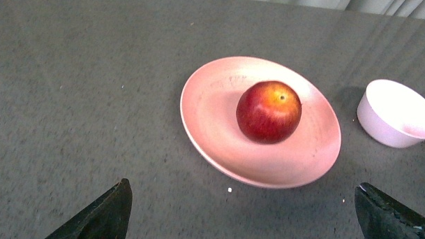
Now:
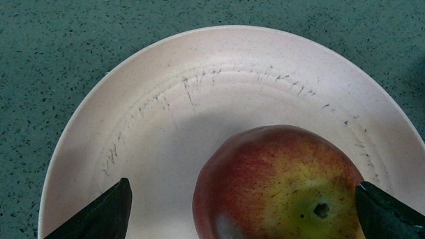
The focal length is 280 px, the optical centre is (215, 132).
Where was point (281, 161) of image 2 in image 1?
[270, 85]
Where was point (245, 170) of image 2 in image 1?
[258, 87]
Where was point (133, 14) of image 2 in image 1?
[207, 51]
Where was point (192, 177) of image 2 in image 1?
[232, 111]
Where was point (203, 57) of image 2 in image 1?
[239, 69]
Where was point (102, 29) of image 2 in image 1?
[193, 55]
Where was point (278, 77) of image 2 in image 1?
hidden
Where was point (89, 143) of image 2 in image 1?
[193, 90]
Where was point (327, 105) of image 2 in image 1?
hidden
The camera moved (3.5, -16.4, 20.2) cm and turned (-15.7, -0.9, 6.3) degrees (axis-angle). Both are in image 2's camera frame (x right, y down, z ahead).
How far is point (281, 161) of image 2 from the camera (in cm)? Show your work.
Same point in image 1: (270, 85)
Lens distortion: small
Corrected for the turn = (270, 85) rotated by (15.7, 0.9, -6.3) degrees = (269, -7)
Shift in y = -7 - 161 = -168 px
Pixels from centre = -7 - 132 = -139 px
Depth = (focal length * move down - pixels from centre * move ahead) / shift = (280 * (-16.4) - (-139) * 20.2) / (-168) = (-4592 - (-2807.8)) / (-168) = -1784.2 / (-168) = 10.6 cm
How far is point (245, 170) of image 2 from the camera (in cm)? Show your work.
Same point in image 1: (258, 87)
Lens distortion: small
Corrected for the turn = (258, 87) rotated by (15.7, 0.9, -6.3) degrees = (256, -3)
Shift in y = -3 - 170 = -173 px
Pixels from centre = -3 - 132 = -135 px
Depth = (focal length * move down - pixels from centre * move ahead) / shift = (280 * (-16.4) - (-135) * 20.2) / (-173) = (-4592 - (-2727)) / (-173) = -1865 / (-173) = 10.8 cm
